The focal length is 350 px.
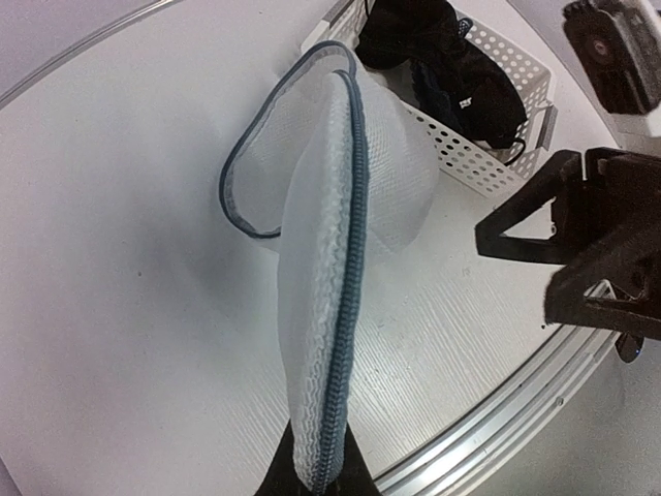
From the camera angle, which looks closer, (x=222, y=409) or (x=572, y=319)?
(x=572, y=319)

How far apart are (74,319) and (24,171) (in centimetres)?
22.5

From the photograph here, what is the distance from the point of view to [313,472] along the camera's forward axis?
61mm

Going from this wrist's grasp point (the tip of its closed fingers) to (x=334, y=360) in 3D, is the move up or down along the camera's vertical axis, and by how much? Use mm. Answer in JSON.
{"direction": "up", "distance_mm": 29}

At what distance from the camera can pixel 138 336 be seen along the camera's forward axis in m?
0.34

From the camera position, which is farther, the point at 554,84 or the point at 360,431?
the point at 554,84

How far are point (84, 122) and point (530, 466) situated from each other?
0.74 meters

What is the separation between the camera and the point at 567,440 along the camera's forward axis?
349 mm

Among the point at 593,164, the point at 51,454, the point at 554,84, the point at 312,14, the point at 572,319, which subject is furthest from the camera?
the point at 312,14

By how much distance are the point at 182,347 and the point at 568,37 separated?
401 mm

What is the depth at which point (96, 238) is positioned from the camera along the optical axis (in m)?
0.35

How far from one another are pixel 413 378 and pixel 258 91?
38.5 cm

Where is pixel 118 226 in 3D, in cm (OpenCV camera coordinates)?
(-23.2, -1.8, 35.8)

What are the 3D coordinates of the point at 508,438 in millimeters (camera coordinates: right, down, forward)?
(227, 238, 342)

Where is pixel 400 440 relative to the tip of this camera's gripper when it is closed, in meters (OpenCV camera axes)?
(0.088, 0.166, 0.249)

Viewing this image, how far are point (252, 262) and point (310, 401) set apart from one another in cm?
30.8

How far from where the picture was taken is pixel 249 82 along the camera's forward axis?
411mm

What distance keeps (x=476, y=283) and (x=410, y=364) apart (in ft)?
0.40

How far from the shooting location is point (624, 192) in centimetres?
12.8

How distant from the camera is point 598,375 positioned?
369 millimetres

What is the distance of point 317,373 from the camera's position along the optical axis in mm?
68

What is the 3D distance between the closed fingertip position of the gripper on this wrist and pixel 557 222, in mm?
171

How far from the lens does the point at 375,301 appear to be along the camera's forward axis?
0.37 m

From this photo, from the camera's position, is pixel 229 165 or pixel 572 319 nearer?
pixel 572 319

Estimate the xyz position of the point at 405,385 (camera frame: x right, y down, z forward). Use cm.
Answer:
(9.1, 15.6, 35.6)

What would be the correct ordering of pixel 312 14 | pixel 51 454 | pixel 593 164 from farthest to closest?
pixel 312 14, pixel 51 454, pixel 593 164

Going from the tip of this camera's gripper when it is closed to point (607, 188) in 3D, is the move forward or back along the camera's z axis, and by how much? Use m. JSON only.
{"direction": "forward", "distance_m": 0.051}
